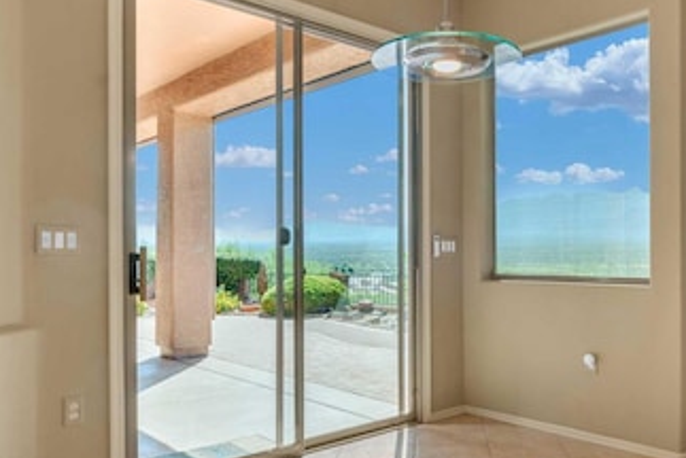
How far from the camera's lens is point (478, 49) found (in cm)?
211

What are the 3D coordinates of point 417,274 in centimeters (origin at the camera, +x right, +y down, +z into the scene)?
(50, 30, 382)

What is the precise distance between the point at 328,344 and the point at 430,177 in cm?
125

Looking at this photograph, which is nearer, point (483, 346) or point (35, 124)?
point (35, 124)

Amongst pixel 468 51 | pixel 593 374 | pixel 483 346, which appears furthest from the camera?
pixel 483 346

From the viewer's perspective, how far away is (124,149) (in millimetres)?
2821

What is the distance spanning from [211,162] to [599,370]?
238 centimetres

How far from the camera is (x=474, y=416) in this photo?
3830mm

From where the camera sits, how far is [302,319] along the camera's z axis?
335cm

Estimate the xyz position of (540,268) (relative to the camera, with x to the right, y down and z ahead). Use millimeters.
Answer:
(1282, 257, 3659)

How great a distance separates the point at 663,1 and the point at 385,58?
5.71 ft

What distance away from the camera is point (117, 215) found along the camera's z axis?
2.78 metres

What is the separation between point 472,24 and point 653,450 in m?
2.95

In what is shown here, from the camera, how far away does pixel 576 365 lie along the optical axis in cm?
329

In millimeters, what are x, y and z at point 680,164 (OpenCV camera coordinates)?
(1762, -340, 2857)

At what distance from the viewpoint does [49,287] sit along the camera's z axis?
2637 millimetres

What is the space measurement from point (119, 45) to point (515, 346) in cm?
268

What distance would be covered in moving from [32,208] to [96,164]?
0.98 ft

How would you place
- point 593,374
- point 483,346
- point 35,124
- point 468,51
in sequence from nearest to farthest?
point 468,51 < point 35,124 < point 593,374 < point 483,346

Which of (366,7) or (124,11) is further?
(366,7)

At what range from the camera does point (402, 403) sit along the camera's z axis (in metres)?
3.78

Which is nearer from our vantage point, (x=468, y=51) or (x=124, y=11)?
(x=468, y=51)

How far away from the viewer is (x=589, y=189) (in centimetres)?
345
